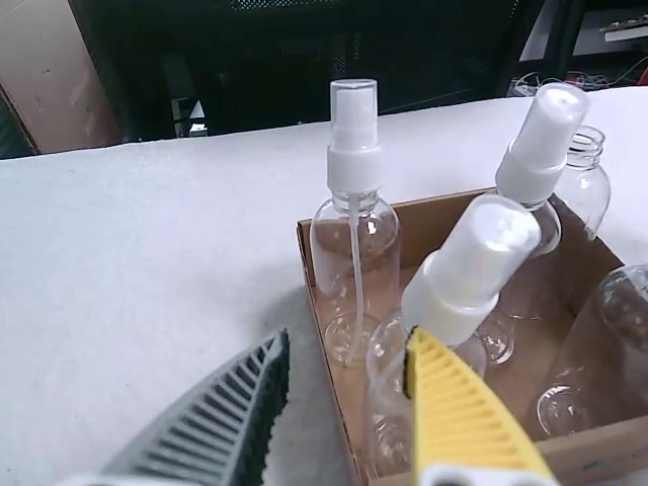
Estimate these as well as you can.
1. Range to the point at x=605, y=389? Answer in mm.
188 millimeters.
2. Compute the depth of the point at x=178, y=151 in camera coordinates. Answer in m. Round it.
0.46 meters.
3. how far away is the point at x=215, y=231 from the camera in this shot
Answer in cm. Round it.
37 centimeters.
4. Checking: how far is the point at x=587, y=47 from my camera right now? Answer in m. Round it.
2.23 meters.
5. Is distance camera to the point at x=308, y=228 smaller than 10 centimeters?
No.
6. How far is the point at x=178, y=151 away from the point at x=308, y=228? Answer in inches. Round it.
10 inches.
